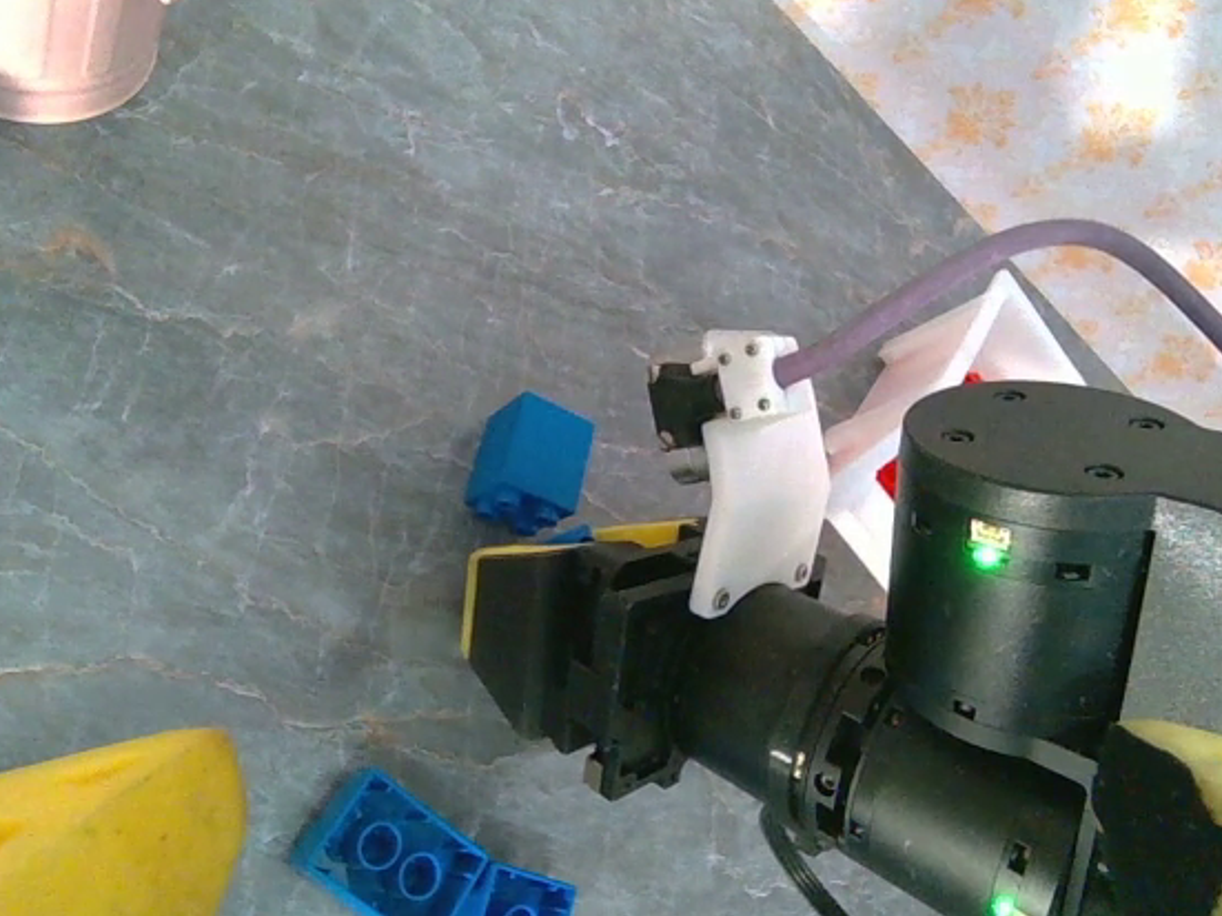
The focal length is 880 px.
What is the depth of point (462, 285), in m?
0.36
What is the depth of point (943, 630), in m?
0.17
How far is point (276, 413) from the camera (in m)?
0.30
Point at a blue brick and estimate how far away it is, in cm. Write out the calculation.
Location: (384, 855)
Edges: (327, 810), (458, 909)
Apparent size = sqrt((458 - 327)**2 + (909 - 810)**2) = 164 px
Physical size ~ 5.0 cm
Depth = focal length * physical size / apparent size = 880 * 5.0 / 164 = 26.8 cm
